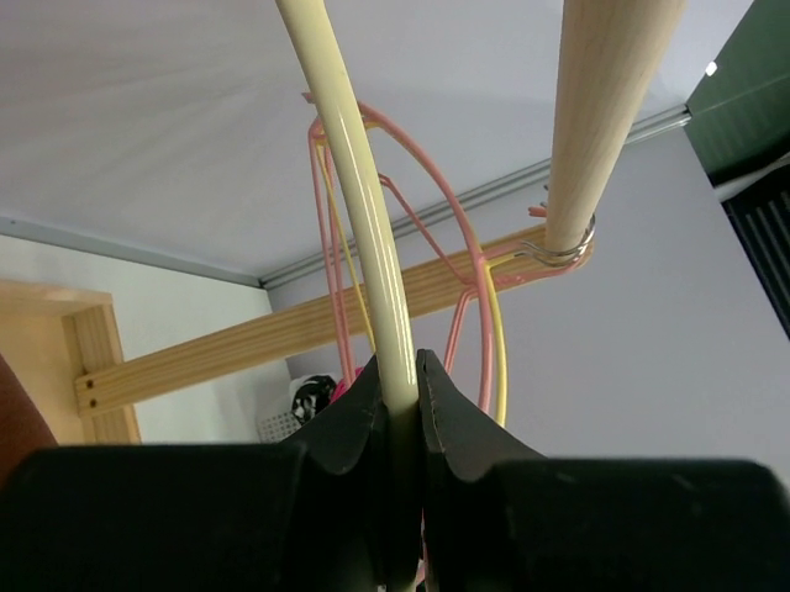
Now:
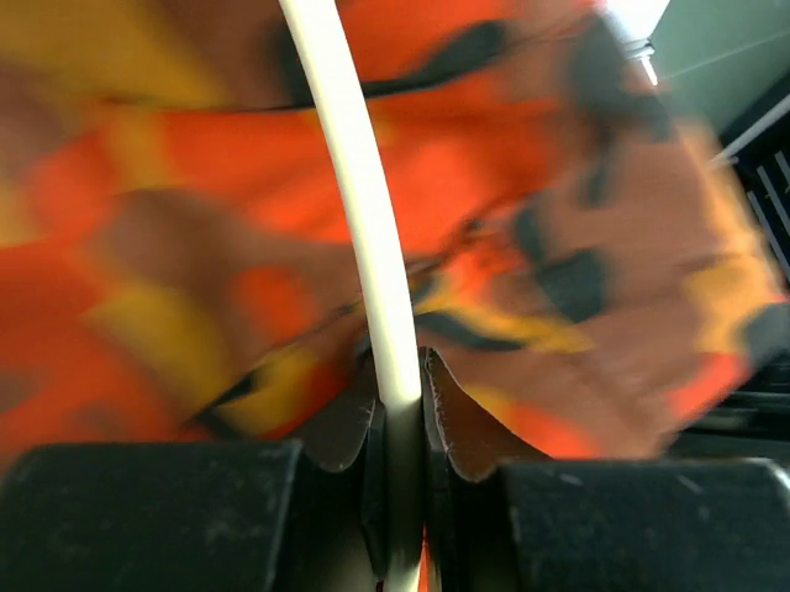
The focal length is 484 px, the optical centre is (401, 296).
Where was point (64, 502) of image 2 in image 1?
on the gripper
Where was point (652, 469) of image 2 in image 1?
on the gripper
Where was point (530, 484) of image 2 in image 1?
on the gripper
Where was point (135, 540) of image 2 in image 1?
on the gripper
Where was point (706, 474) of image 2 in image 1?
on the gripper
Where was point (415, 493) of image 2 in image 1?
moved
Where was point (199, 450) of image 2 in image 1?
on the gripper
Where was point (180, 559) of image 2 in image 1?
on the gripper
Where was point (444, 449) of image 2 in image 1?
on the gripper
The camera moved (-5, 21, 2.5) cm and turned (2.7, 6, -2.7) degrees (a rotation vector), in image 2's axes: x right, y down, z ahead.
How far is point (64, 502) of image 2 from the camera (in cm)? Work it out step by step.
Same point in image 1: it moves with the camera, so can't triangulate
Depth ≈ 3.2 cm
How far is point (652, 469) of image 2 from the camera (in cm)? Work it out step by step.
Same point in image 1: it moves with the camera, so can't triangulate
Depth ≈ 3.2 cm
